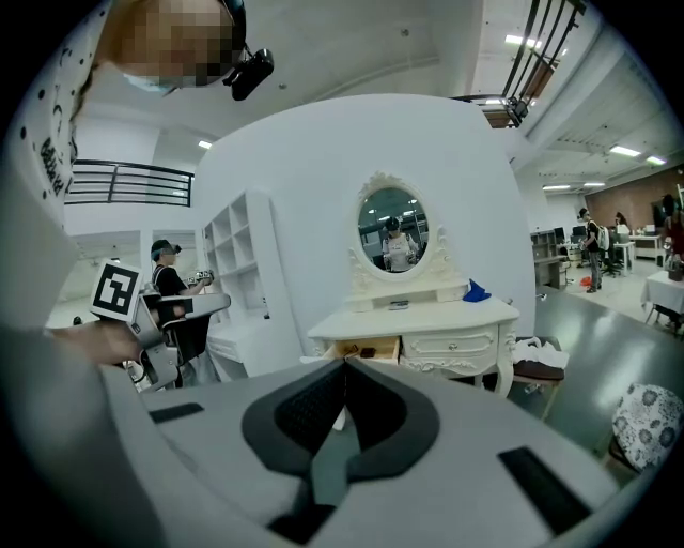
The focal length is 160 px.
**what depth is the open drawer at pixel (363, 350) at
Tell me briefly.**
Looks like 76.8 cm.

**depth from camera for the point at (293, 209)
Tell me briefly.**
Estimated at 128.4 cm.

**How far from the camera would you say the point at (382, 306) is? Tell me briefly.**
101.4 cm from the camera.

**distance from camera to the point at (286, 331)? Tell me briefly.**
About 134.9 cm from the camera.

**As seen in the photo, which lies farther from the camera: the point at (212, 248) or the point at (346, 215)? Tell me briefly.**
My answer is the point at (212, 248).

**I'd like the distance from the camera to the point at (212, 358). Tell me briefly.**
116.2 cm from the camera.

**Determine whether the point at (264, 359) is positioned at a distance of less than 70 cm from the camera. Yes or no?**
No.

